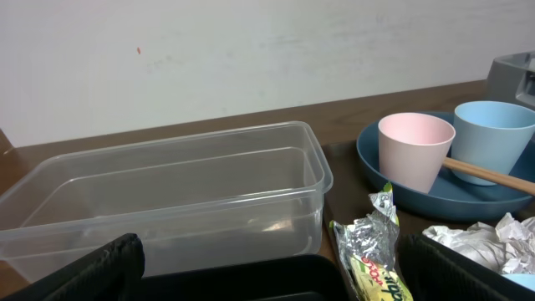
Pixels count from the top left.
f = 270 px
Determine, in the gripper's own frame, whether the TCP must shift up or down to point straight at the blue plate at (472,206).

down

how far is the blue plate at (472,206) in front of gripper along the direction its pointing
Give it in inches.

5.1 inches

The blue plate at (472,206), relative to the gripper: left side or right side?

right

